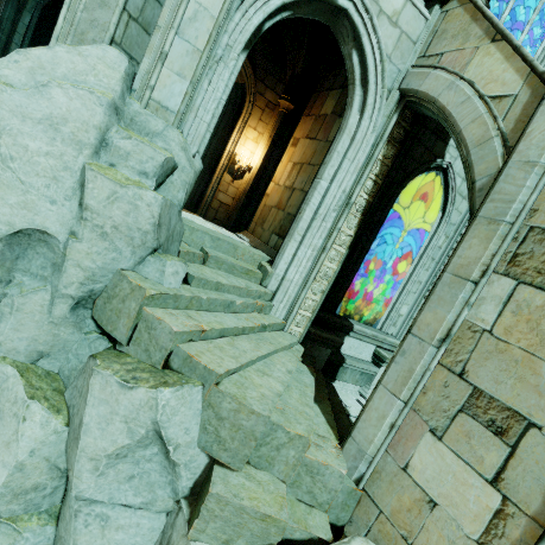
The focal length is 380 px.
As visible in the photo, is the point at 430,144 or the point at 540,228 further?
the point at 430,144

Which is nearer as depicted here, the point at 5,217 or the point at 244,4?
the point at 5,217

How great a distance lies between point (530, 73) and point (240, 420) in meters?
6.12

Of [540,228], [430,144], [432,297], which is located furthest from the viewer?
[430,144]

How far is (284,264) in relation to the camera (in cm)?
810

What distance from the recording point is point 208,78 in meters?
6.07

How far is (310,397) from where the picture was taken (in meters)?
6.28

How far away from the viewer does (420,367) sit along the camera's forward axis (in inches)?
199

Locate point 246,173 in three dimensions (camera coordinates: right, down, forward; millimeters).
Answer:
(-878, -3241, 12755)

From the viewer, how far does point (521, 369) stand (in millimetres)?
4147

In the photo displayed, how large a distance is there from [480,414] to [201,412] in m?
3.31

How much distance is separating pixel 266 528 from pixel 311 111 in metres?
11.0

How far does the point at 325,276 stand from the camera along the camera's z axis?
8.08m

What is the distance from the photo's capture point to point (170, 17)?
18.5 ft

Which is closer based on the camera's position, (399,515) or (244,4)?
(399,515)

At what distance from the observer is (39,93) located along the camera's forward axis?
4730 millimetres

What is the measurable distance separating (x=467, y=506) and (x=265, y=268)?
5415mm

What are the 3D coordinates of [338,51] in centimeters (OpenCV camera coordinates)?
(194, -645, 1144)

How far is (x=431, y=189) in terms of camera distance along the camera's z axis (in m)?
11.8

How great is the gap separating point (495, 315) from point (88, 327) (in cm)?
556

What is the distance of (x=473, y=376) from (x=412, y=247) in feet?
24.3

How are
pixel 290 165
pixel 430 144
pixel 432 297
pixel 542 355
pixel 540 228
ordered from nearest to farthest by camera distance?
pixel 542 355 < pixel 540 228 < pixel 432 297 < pixel 430 144 < pixel 290 165

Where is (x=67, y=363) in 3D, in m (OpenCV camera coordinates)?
(-3.06, 1.37, 5.58)
